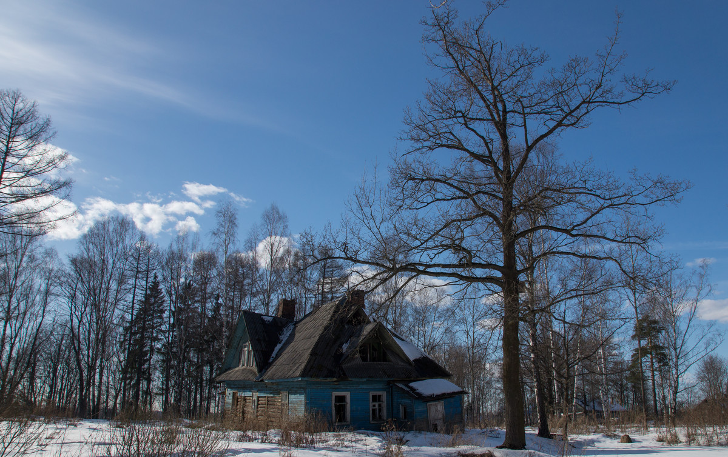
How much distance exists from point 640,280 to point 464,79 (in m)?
7.04

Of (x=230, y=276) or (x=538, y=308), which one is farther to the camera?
(x=230, y=276)

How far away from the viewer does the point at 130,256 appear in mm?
30812

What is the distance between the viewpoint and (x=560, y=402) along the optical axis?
18875 millimetres

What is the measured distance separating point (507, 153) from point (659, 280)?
4.95 meters

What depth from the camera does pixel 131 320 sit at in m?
31.0

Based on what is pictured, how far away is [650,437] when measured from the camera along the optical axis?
18.5 m

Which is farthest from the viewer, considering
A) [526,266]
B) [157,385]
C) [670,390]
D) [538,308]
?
[157,385]

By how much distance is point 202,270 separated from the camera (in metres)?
31.2

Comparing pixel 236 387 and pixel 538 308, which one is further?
pixel 236 387

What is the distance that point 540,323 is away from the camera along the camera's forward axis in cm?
1217

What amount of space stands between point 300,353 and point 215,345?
1754cm

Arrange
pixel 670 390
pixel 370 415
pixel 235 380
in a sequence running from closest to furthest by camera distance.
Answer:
pixel 370 415 → pixel 235 380 → pixel 670 390

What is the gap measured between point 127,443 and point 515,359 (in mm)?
8948

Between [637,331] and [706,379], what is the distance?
64.6ft

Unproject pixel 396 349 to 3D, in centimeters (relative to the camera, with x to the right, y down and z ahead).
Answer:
(157, 586, 1983)

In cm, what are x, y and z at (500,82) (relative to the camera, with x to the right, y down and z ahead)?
(390, -416, 1168)

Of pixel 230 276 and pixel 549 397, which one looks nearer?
pixel 549 397

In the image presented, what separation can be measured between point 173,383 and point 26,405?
103 ft

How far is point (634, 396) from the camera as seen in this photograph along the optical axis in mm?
49812

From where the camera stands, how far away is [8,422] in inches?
220

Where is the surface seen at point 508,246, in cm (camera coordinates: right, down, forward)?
(394, 49, 1120)

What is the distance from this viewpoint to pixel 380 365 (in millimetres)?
18984
